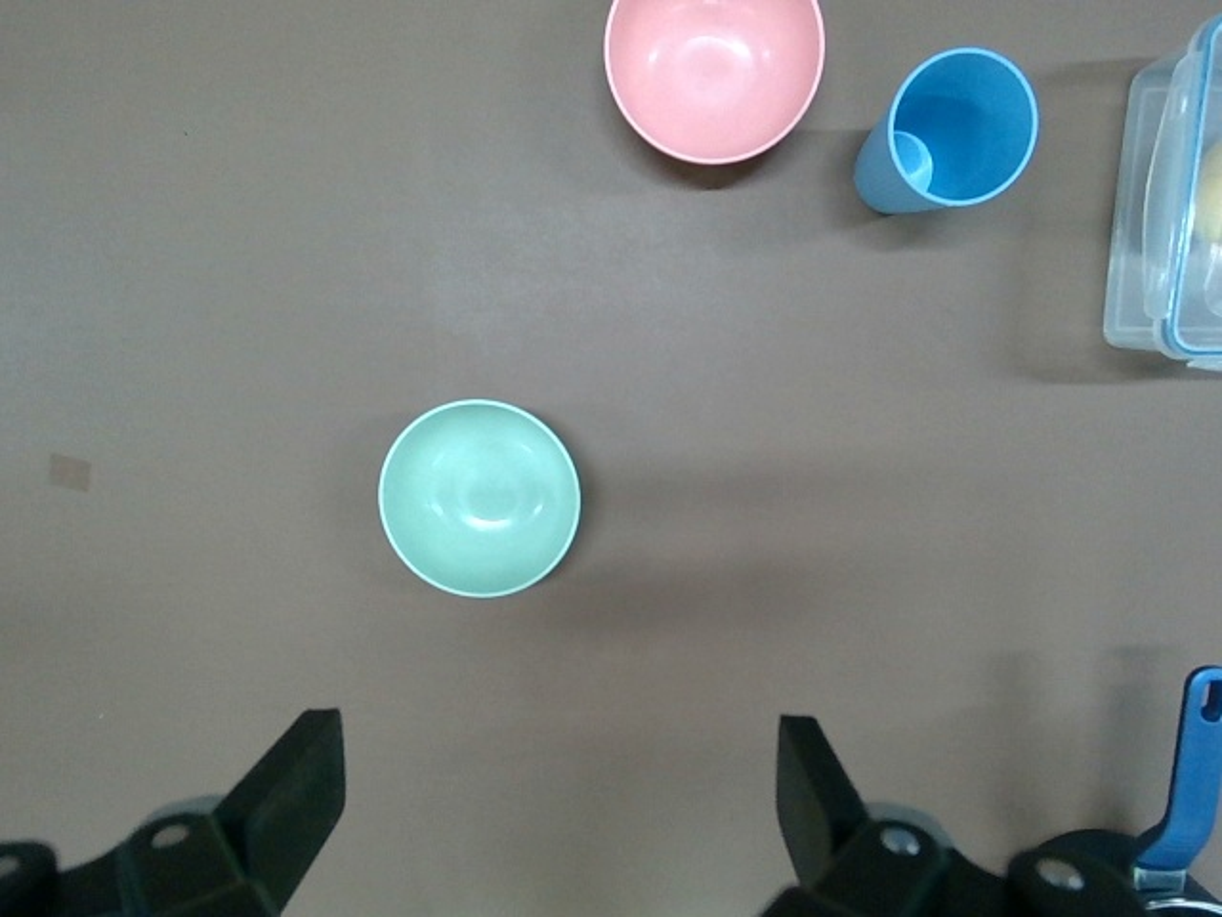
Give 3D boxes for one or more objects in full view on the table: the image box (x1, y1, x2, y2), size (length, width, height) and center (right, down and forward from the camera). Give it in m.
1. blue cup: [855, 48, 1039, 214], [0.082, 0.080, 0.104], [0.195, -0.191, 0.453] m
2. mint green bowl: [378, 399, 580, 598], [0.135, 0.129, 0.040], [-0.090, 0.027, 0.524] m

